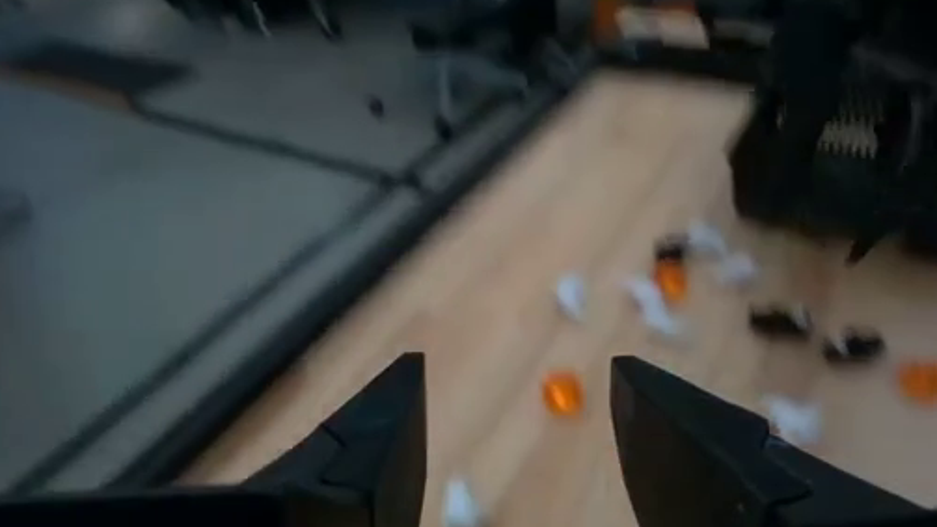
**The orange ball near (923, 377) — how far ahead of the fingertips along the approach axis? Answer in millimeters. No need to be exact.**
194 millimeters

**Determine if the orange ball near (923, 377) is positioned left of the end effector.**
No

